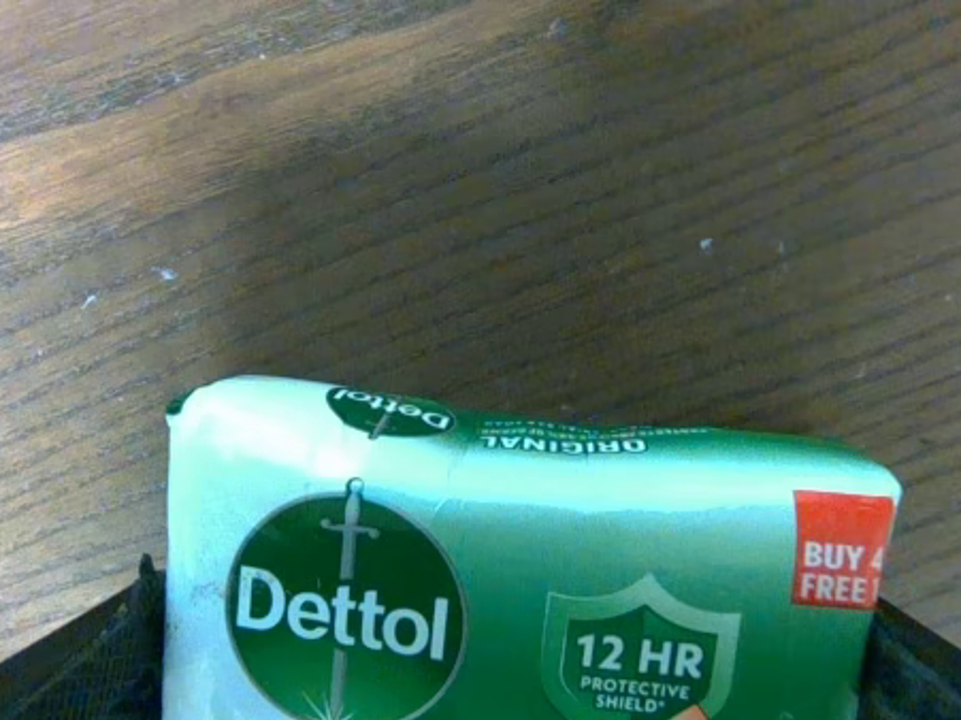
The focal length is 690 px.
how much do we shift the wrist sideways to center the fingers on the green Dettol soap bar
left 0.2 centimetres
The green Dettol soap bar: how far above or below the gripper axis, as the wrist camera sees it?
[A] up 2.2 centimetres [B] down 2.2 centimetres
[A]
